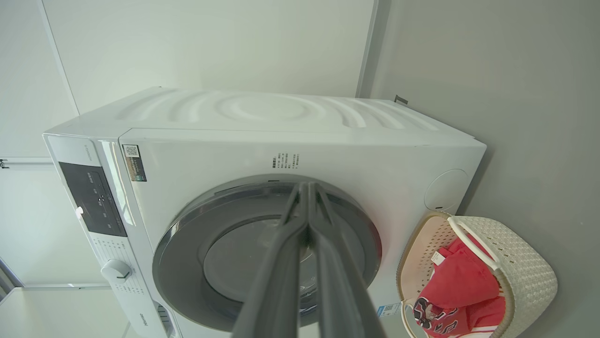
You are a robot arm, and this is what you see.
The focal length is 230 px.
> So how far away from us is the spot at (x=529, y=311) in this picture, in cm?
26.3 cm
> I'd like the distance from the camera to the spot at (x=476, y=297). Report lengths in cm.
35.9 cm
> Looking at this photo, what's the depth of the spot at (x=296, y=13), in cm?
74.4 cm
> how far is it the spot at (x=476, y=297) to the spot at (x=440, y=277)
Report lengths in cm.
6.0 cm
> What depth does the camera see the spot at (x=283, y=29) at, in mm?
760 mm
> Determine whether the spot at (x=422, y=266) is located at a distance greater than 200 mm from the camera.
yes
